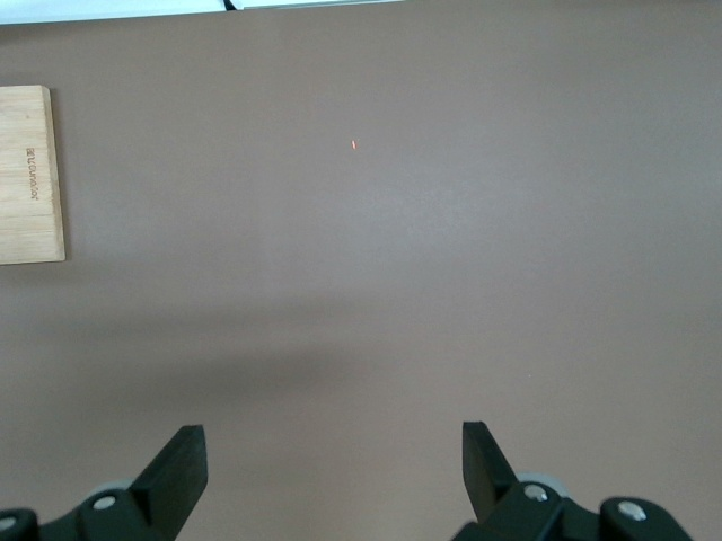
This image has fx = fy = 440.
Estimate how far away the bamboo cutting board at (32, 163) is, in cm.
60.0
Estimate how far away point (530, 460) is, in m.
0.640
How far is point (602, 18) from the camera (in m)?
0.602
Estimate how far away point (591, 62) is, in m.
0.606
